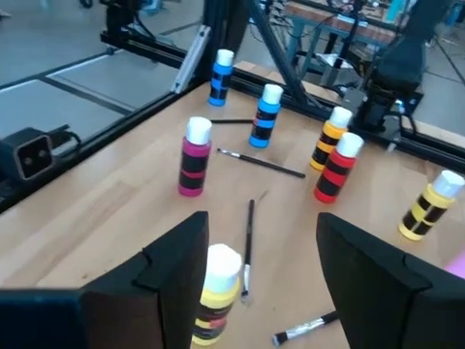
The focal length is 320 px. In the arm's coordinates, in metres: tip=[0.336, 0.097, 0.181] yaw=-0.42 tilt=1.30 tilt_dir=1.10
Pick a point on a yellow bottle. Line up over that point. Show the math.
Yellow bottle: at (218, 297)
Going straight down, the gripper lands: below the picture
Error right in the picture ≈ -0.001 m
Error up in the picture ≈ 0.048 m
Picture right, in the arm's axes = (cos(yaw), sin(yaw)) = (cos(-0.42), sin(-0.42)) = (0.913, -0.408)
Picture up, in the arm's axes = (-sin(yaw), cos(yaw)) = (0.408, 0.913)
Move = error right · picture right + error up · picture up = -0.001 · (0.913, -0.408) + 0.048 · (0.408, 0.913) = (0.019, 0.044) m
New position = tip + move = (0.336, 0.097) + (0.019, 0.044) = (0.355, 0.141) m
Length of the move = √(0.019² + 0.044²) = 0.048 m
Lined up to begin with (within 0.02 m)? 0.048 ≥ 0.02, so no
